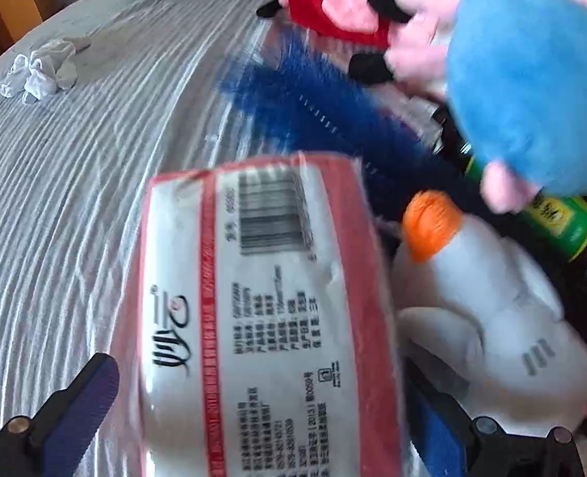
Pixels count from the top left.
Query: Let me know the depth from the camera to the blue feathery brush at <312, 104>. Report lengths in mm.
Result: Roughly 168 mm.
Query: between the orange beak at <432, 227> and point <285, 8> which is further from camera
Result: That would be point <285, 8>.
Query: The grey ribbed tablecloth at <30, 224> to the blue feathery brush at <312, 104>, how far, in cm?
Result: That's roughly 18.6 cm.
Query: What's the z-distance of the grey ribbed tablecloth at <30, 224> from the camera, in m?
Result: Its depth is about 0.151 m.
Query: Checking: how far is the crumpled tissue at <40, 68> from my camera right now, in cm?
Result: Its depth is about 19.7 cm.
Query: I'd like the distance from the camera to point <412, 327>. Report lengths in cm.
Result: Estimated at 9.7 cm.
